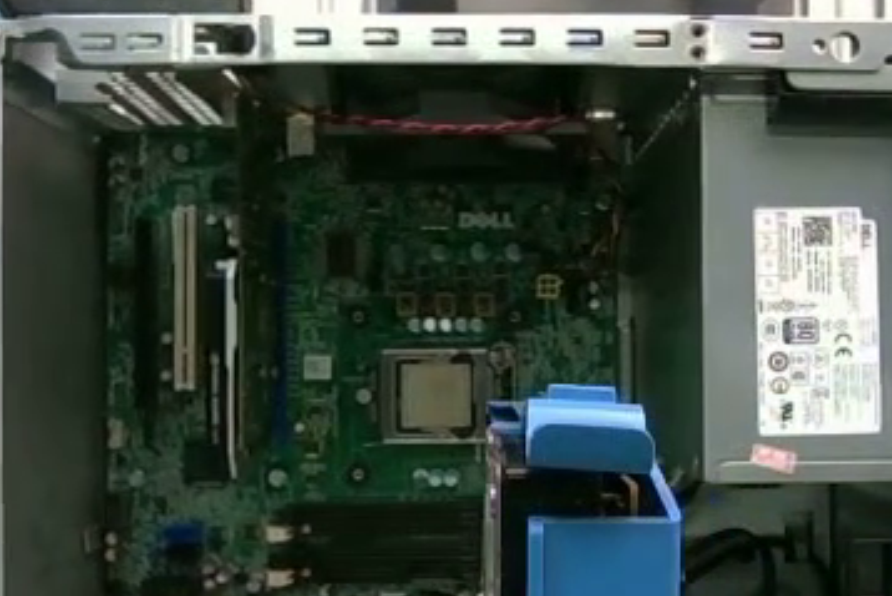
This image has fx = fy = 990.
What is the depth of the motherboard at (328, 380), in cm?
47.0
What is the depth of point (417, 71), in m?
0.319
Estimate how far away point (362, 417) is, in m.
0.469
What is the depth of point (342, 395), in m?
0.469
